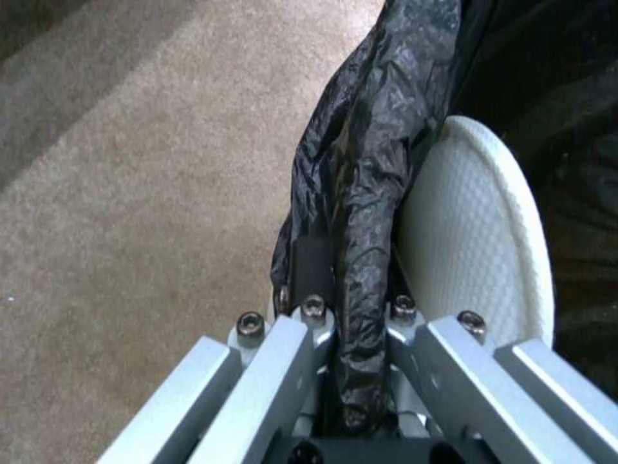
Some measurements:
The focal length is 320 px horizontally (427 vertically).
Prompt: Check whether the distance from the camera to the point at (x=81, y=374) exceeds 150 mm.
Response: Yes.

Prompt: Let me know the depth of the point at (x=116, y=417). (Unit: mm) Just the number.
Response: 320

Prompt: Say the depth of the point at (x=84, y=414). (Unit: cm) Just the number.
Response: 31.4

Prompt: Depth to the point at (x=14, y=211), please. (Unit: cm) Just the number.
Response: 36.3

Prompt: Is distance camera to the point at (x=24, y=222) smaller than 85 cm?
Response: Yes.

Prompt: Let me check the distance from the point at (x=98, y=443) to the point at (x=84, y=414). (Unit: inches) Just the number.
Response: 1.0

